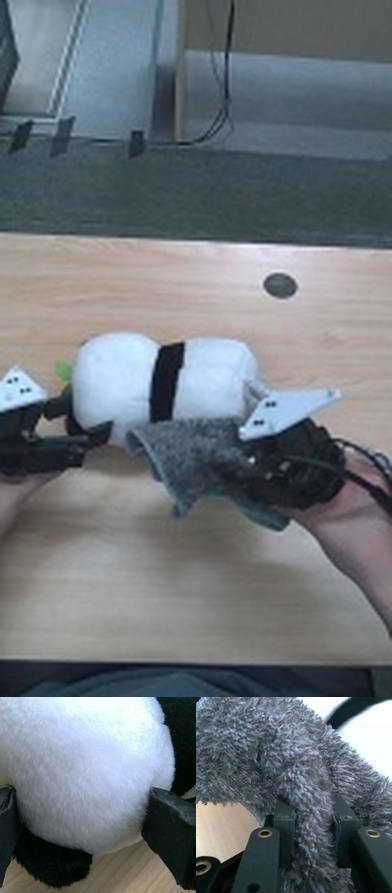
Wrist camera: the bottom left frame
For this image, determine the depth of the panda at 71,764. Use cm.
9.4 cm
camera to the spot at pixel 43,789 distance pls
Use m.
0.086 m
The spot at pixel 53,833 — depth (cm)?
8.8 cm
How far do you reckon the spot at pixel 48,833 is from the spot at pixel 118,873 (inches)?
3.7 in
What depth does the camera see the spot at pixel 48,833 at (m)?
0.088 m
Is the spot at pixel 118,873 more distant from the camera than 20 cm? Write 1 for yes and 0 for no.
0
